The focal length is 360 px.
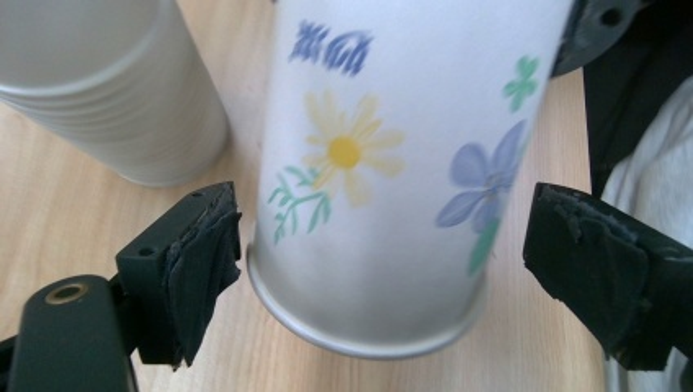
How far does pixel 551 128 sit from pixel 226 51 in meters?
0.218

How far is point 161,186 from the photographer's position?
0.655ft

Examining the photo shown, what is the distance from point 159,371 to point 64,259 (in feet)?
0.257

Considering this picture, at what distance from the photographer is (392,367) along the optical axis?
0.184 metres

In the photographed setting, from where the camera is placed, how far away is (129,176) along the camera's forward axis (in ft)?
0.620

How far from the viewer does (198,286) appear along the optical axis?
76mm

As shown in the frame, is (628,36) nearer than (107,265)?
No

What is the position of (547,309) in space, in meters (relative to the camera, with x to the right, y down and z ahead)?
(0.113, 0.064, 0.199)

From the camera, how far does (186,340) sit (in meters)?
0.072

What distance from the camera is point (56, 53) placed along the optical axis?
0.101m

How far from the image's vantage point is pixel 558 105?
23.9cm

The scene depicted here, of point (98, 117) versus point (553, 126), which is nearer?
point (98, 117)

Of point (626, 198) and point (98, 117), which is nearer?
point (98, 117)

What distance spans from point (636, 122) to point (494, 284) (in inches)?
6.32

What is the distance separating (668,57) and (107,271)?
38.7cm

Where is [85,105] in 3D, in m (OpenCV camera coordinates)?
(-0.089, -0.031, 0.120)

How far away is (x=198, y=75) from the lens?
0.159 metres
